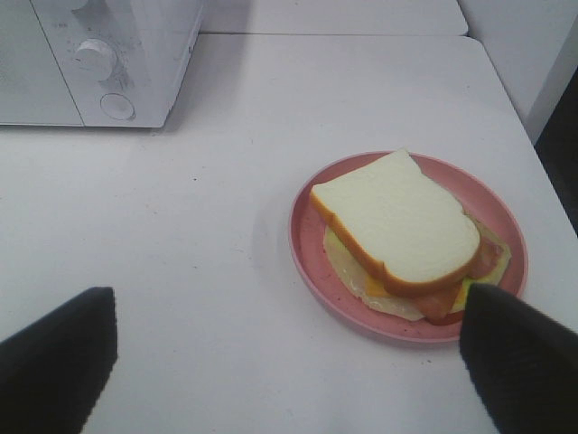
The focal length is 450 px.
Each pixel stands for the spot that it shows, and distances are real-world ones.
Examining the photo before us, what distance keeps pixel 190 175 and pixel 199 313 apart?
168 mm

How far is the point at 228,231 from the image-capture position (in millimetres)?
447

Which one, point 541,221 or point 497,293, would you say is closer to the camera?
point 497,293

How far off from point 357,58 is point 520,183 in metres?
0.292

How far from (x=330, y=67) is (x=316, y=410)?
0.460m

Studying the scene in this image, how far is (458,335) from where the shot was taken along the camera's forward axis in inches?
14.24

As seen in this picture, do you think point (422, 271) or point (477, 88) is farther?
point (477, 88)

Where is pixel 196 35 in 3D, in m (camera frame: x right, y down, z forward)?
(-0.135, -0.239, 0.661)

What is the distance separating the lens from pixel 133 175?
0.498 meters

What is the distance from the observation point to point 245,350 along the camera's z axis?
36.7cm

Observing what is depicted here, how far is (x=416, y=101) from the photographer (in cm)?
58.7

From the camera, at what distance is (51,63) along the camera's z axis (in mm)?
464

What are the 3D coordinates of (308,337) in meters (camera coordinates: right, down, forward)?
(0.016, 0.114, 0.374)

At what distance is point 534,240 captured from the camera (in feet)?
1.452

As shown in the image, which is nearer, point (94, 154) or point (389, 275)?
point (389, 275)

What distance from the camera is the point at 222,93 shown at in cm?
59.6

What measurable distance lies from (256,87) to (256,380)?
0.388m

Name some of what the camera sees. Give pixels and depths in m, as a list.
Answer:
- round pink plate [312,262]: 0.414 m
- sandwich [397,231]: 0.374 m
